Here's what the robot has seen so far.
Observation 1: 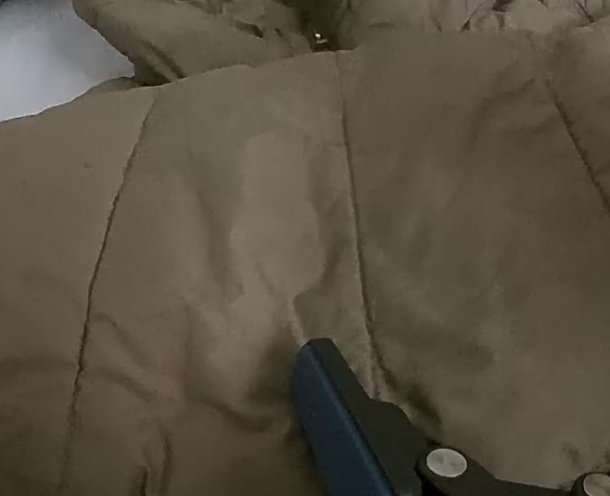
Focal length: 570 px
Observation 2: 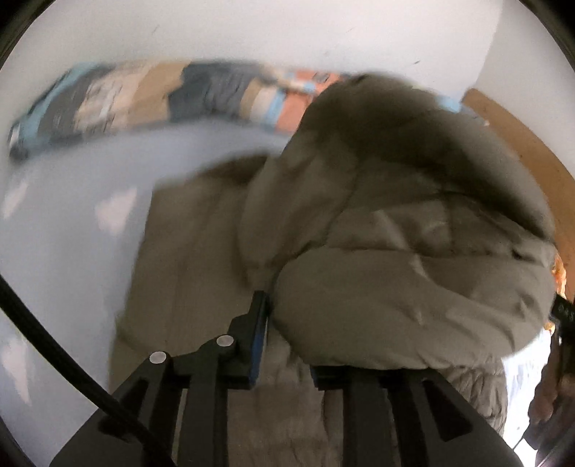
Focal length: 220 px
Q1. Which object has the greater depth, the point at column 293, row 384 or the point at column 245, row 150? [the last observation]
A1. point at column 245, row 150

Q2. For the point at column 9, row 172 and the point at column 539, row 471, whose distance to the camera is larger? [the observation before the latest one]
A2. point at column 9, row 172

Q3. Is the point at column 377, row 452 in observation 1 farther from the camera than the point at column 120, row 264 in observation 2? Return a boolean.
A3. false

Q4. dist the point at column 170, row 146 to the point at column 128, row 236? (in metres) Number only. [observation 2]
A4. 0.233

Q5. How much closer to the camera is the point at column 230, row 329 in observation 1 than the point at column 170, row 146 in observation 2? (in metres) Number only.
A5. 0.254

